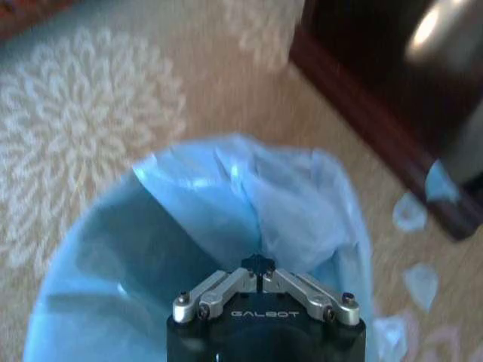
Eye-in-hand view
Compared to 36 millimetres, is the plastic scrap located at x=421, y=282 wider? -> yes
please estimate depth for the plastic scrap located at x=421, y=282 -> about 42 centimetres
